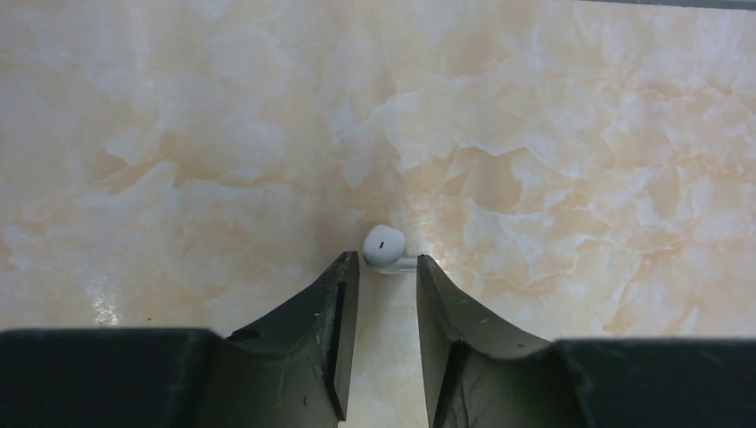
How far left or right of the fingertips is the earbud (centimetres)?
0.1 cm to the left
What is the depth value of the earbud?
a) 15.4 cm b) 10.1 cm
a) 15.4 cm
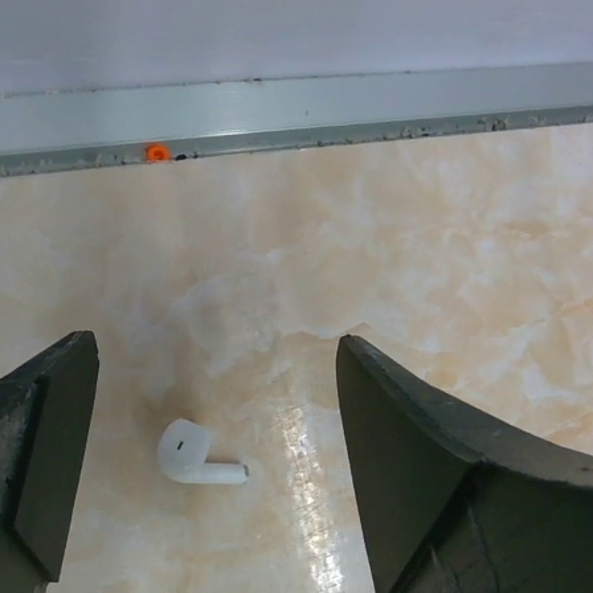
How far left or right of the fingertips is the earbud (centimetres)?
0.9 cm to the left
What is the depth value of the earbud?
a) 18.3 cm b) 10.8 cm
a) 18.3 cm
